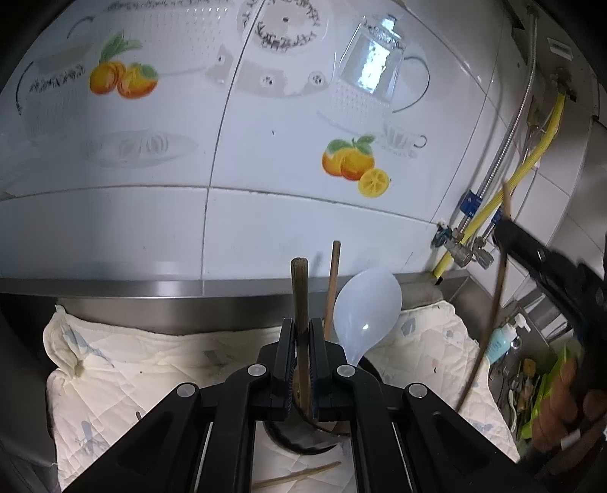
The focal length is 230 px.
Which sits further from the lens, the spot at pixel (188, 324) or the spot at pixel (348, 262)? The spot at pixel (348, 262).
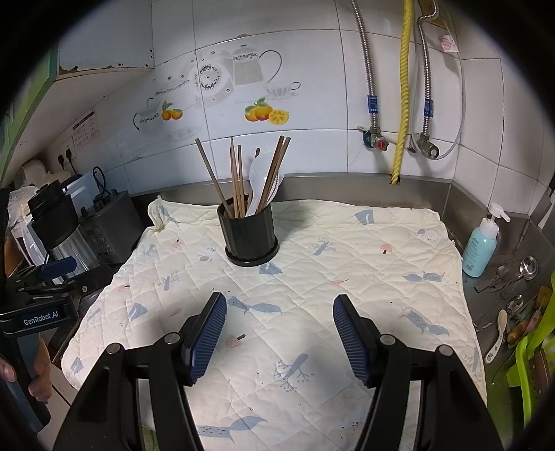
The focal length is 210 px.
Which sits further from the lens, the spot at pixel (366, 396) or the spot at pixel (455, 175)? The spot at pixel (455, 175).
